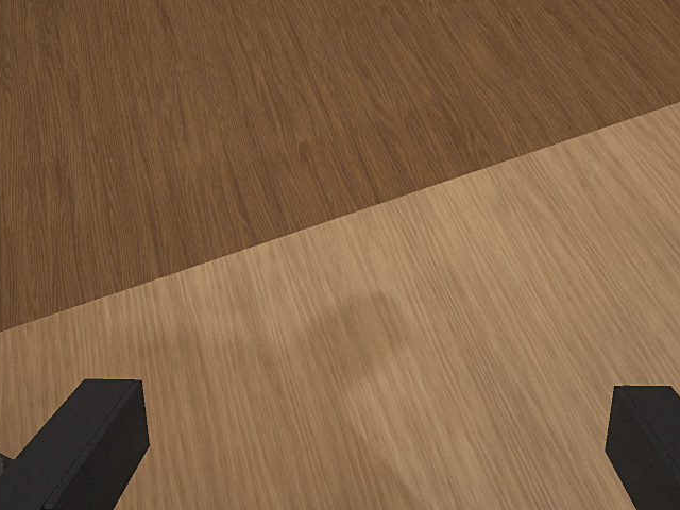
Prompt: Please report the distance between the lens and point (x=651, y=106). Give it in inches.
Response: That's 57.0 inches.

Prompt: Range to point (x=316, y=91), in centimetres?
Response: 161.8 centimetres.

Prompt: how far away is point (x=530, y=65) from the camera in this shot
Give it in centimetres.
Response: 157.1 centimetres.

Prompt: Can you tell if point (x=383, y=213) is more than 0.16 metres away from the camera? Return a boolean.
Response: true

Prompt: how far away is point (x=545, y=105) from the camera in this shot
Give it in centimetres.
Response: I'd say 149.4 centimetres.

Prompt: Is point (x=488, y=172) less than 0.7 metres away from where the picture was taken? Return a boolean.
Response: true

